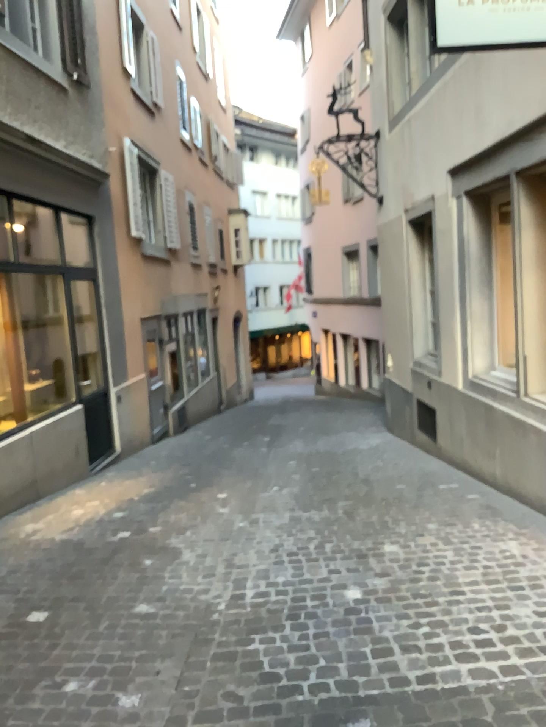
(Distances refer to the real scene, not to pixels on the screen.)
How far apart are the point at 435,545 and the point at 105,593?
6.44 feet

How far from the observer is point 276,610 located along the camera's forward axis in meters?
3.05

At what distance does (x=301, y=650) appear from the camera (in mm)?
2623

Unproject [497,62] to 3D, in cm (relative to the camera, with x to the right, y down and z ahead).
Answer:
(164, -213, 445)

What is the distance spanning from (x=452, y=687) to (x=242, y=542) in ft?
6.95

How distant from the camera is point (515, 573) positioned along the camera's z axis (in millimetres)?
3238

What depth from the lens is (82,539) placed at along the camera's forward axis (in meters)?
4.46

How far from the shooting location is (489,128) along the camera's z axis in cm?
455

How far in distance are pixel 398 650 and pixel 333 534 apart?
5.35 feet

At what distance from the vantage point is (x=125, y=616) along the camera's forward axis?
3.11m

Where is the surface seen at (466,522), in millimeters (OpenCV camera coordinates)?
(1309, 1125, 4117)

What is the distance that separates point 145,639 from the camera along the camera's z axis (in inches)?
112

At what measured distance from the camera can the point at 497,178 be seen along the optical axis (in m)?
4.62

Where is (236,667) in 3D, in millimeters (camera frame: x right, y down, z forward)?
(-148, 1290, 2529)

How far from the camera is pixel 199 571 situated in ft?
12.1
